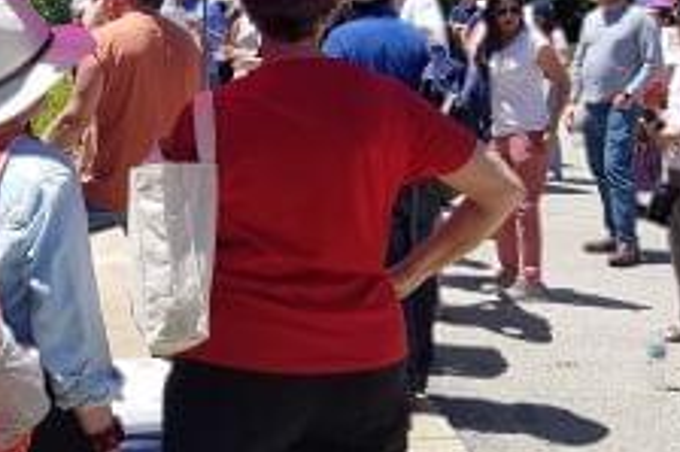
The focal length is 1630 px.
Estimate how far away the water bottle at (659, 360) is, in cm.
723.0
